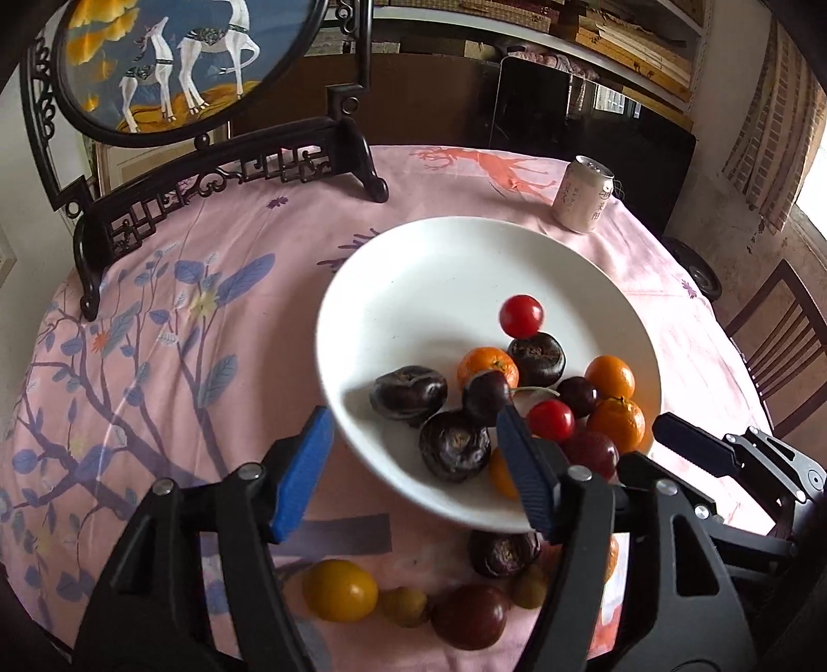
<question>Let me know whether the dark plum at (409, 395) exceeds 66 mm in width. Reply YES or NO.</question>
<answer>NO.</answer>
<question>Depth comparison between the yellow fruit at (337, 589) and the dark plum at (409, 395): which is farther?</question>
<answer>dark plum</answer>
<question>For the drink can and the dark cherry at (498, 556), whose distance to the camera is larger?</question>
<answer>drink can</answer>
